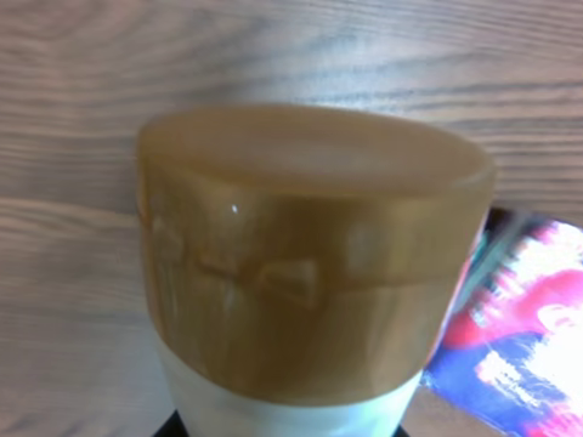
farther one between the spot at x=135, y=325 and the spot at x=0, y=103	The spot at x=135, y=325.
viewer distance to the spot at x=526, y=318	21.9 centimeters.
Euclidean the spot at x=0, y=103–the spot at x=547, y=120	33.5 centimeters.
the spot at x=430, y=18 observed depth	23.5 centimeters.
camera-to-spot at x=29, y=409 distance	27.0 centimeters.
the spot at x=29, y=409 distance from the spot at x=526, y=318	32.9 centimeters.
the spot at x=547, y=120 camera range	25.5 centimeters.
